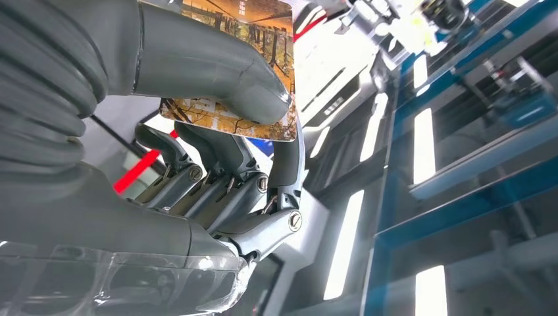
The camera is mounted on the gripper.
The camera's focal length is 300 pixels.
1. From the camera, how far is the spot at (x=414, y=18)?
Options: 1.94 m | 2.96 m
1.94 m
2. How far away does the spot at (x=466, y=246) sit from the point where this was shot?
Options: 2.09 m | 6.47 m | 11.39 m | 3.68 m
2.09 m
3. Give me the depth of the spot at (x=491, y=245).
Options: 1.97 m | 4.30 m
1.97 m
4. Under 1 m from the camera, the spot at (x=525, y=202)?
Options: No | Yes
No
5. please estimate depth for the spot at (x=509, y=254)
Options: 1.85 m | 3.13 m
1.85 m
